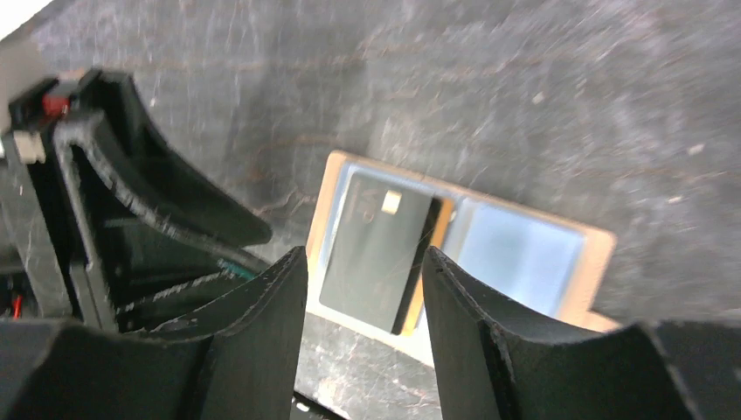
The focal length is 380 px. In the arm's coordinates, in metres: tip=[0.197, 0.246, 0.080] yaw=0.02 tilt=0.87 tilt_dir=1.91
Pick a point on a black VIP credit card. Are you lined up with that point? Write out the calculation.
Black VIP credit card: pixel (390, 214)
Going straight down, the gripper lands at: (408, 232)
Error right in the picture: about -0.011 m
Error up in the picture: about 0.009 m
Picture right, in the arm's axes = (cos(yaw), sin(yaw)) = (cos(0.02), sin(0.02)) = (1.000, 0.020)
Picture up, in the arm's axes = (-sin(yaw), cos(yaw)) = (-0.020, 1.000)
Move = error right * picture right + error up * picture up = -0.011 * (1.000, 0.020) + 0.009 * (-0.020, 1.000) = (-0.011, 0.009) m
New position = tip + move = (0.197, 0.246) + (-0.011, 0.009) = (0.186, 0.255) m
Distance to move = sqrt((-0.011)^2 + 0.009^2) = 0.014 m
Lined up (within 0.02 m)? 0.014 < 0.02, so yes
